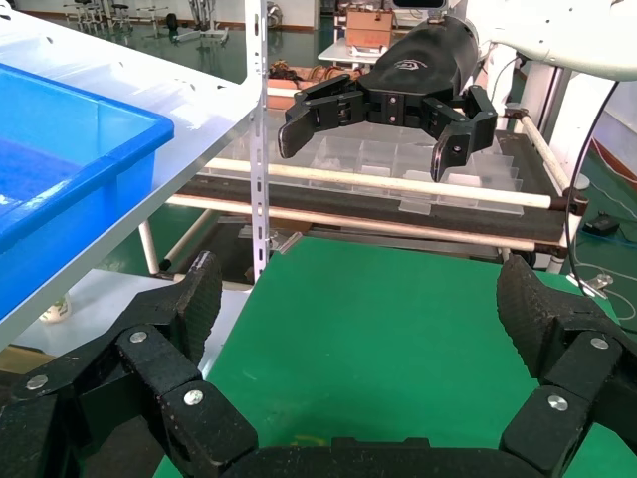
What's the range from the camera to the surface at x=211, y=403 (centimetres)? 8.6 centimetres
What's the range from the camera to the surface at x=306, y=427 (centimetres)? 51.8 centimetres
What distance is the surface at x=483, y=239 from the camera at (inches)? 38.6 inches
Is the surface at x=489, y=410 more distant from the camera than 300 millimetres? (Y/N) Y
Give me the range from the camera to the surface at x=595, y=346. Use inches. 4.0 inches
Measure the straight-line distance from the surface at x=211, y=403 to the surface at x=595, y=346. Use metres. 0.091 metres
